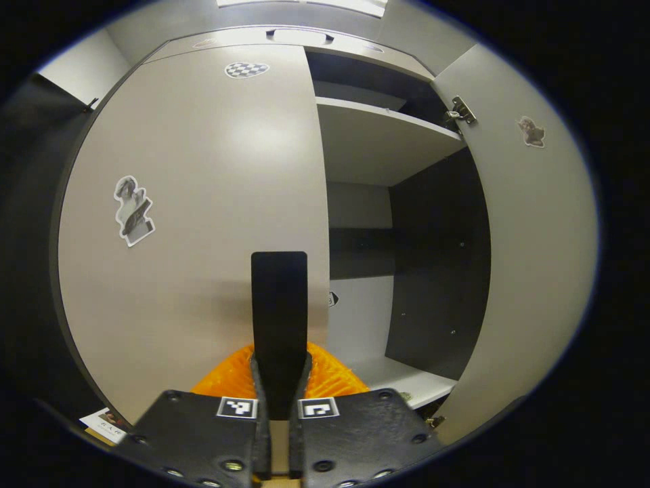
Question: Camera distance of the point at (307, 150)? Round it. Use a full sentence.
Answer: The camera sees the point at (307, 150) at a depth of 15 cm.

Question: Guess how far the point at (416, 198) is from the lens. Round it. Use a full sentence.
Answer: Measured from the camera, the point at (416, 198) is 38 cm away.

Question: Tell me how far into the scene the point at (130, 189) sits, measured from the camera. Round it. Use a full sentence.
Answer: The camera is separated from the point at (130, 189) by 11 cm.

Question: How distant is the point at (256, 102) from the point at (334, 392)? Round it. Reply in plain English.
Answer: Straight-line distance, the point at (334, 392) to the point at (256, 102): 23 cm.

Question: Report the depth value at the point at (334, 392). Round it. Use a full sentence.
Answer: The camera is separated from the point at (334, 392) by 8 cm.

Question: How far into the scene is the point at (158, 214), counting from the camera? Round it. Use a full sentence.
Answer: The range from the camera to the point at (158, 214) is 12 cm.

